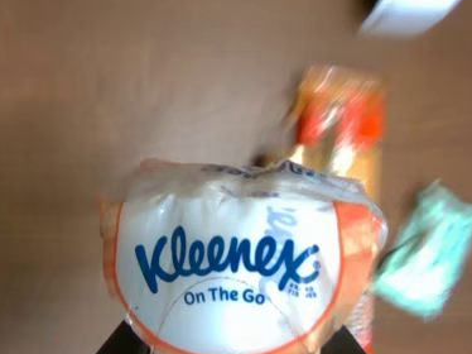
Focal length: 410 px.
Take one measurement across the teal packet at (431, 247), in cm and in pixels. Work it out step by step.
Real size ~ 14.2 cm
Endpoints: (400, 308), (457, 199)
Apparent size = sqrt((457 - 400)**2 + (308 - 199)**2) = 123 px
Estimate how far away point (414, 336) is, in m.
0.455
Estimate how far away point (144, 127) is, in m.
0.388
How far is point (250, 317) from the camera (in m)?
0.067
